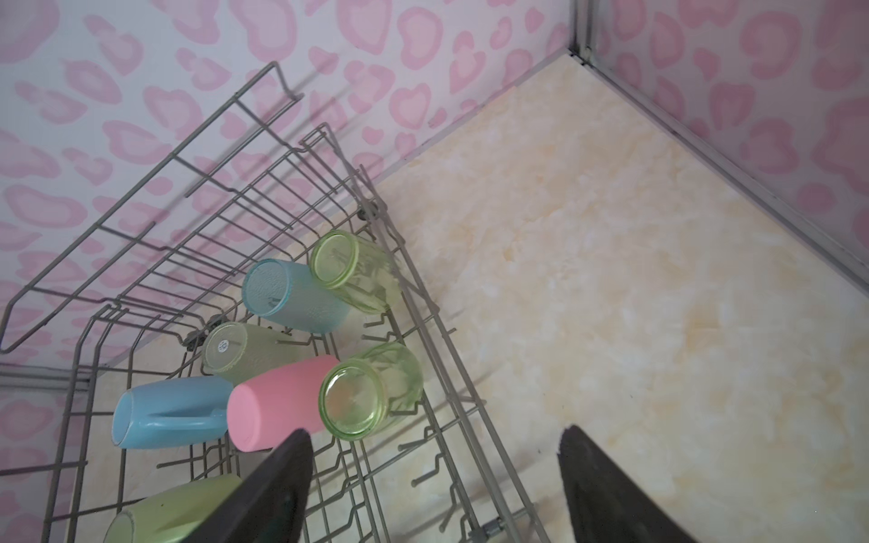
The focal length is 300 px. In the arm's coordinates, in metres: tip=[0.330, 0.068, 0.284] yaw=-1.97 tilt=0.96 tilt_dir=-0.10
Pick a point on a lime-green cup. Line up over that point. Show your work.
Lime-green cup: pixel (164, 517)
Going straight down, the gripper lands at: (528, 429)
Offset right in the picture ~ -0.355 m
Offset up in the picture ~ -0.073 m
Picture right, in the arm's axes = (cos(yaw), sin(yaw)) = (cos(-1.97), sin(-1.97)) = (-0.389, -0.921)
Picture up, in the arm's axes = (-sin(yaw), cos(yaw)) = (0.921, -0.389)
Move = offset right * picture right + offset up * picture up = -0.355 * (-0.389, -0.921) + (-0.073) * (0.921, -0.389) = (0.071, 0.355) m
Goal = tip + move = (0.330, 0.068) + (0.071, 0.355) = (0.401, 0.423) m
Length of the move = sqrt(0.071**2 + 0.355**2) = 0.362 m
Already lined up (within 0.02 m)? 0.362 >= 0.02, so no
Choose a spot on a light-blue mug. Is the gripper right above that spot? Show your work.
Light-blue mug: pixel (173, 412)
Going straight down, the gripper lands at: (528, 429)
Offset right in the picture ~ -0.399 m
Offset up in the picture ~ 0.020 m
Picture right, in the arm's axes = (cos(yaw), sin(yaw)) = (cos(-1.97), sin(-1.97)) = (-0.389, -0.921)
Picture up, in the arm's axes = (-sin(yaw), cos(yaw)) = (0.921, -0.389)
Move = offset right * picture right + offset up * picture up = -0.399 * (-0.389, -0.921) + 0.020 * (0.921, -0.389) = (0.174, 0.360) m
Goal = tip + move = (0.330, 0.068) + (0.174, 0.360) = (0.504, 0.428) m
Length of the move = sqrt(0.174**2 + 0.360**2) = 0.400 m
Lined up (within 0.02 m)? 0.400 >= 0.02, so no
